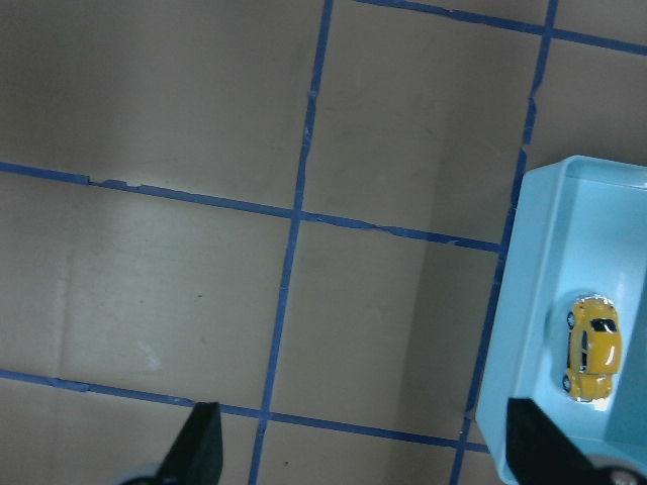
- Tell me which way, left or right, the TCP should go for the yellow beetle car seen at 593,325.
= right
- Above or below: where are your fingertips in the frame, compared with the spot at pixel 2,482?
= above
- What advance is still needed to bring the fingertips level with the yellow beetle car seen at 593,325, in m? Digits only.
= 0.340
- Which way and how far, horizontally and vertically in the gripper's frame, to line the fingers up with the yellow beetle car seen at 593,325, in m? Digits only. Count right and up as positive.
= 0.276, -0.070
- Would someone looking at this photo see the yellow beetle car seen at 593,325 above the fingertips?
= yes
